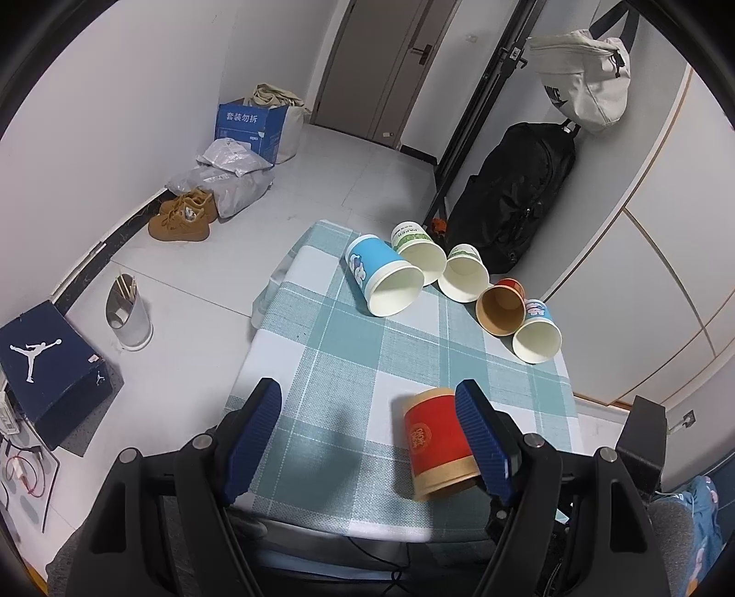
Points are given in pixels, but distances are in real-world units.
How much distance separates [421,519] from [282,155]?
1.743m

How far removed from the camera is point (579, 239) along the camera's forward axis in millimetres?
453

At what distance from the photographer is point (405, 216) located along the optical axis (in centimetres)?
148.0

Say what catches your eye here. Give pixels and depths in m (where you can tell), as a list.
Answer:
- Jordan shoebox (50, 367)
- white bin (128, 316): 0.491 m
- black bag (510, 197): 0.543 m

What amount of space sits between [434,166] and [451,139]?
1.046ft

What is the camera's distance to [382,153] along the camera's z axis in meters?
2.133

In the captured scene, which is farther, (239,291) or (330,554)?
(239,291)

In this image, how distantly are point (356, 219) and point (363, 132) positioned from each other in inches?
62.06

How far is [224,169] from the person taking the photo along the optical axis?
100.6 cm

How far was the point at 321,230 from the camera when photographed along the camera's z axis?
1.320 ft

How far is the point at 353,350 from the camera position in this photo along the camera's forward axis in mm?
289

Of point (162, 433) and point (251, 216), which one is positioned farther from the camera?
point (251, 216)

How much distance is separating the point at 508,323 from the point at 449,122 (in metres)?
2.456

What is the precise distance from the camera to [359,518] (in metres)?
0.181

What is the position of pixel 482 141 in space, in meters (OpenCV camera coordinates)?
(0.564, -0.834, 1.114)

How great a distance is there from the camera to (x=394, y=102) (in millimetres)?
1993

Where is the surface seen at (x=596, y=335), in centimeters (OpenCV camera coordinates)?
(62.2, 6.0, 58.0)

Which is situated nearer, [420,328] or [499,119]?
[420,328]
